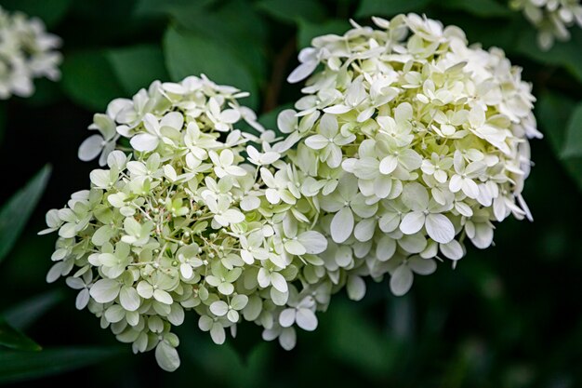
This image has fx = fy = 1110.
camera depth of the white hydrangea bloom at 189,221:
50 cm
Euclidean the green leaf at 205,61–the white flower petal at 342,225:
16 cm
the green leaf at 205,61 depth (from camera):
63 cm
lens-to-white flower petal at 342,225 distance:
52 cm
